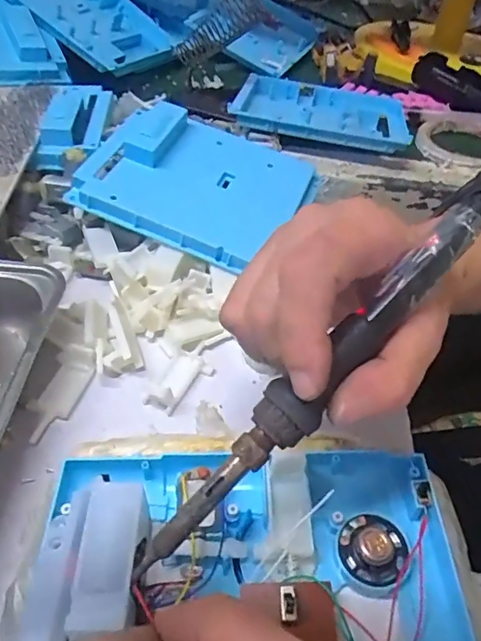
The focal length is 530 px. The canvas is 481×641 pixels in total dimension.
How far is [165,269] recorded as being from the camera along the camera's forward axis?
1.155 feet

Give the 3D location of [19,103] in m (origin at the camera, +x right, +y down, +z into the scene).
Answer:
(-0.181, -0.178, 0.434)

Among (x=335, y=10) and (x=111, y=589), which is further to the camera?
(x=335, y=10)

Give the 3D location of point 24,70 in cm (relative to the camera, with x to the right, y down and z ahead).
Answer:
(-19.9, -23.1, 48.7)

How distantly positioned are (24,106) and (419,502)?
413 mm

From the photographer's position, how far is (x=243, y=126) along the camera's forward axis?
46.5cm

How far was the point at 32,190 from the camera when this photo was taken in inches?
15.47

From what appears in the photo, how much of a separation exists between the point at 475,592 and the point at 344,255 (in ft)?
0.505

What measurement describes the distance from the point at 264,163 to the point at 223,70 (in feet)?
0.865

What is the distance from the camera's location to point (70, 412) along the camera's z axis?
0.298 metres

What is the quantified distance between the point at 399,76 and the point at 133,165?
0.386 metres

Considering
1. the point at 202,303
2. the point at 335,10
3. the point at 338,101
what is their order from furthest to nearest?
the point at 335,10 > the point at 338,101 > the point at 202,303

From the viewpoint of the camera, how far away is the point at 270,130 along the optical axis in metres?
0.459

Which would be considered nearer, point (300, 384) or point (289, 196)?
point (300, 384)

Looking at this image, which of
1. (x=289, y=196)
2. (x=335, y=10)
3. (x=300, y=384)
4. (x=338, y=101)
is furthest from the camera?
(x=335, y=10)

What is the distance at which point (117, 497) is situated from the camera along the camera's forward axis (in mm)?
201

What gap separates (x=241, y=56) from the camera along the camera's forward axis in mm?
607

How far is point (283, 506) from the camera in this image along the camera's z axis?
0.755ft

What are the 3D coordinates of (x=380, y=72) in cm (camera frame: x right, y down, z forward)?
(15.9, -28.2, 59.4)

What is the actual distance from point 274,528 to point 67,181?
0.924 feet

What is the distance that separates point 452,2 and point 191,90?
0.359m

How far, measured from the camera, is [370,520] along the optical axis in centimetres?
22.7

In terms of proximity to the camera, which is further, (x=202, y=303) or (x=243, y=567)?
(x=202, y=303)
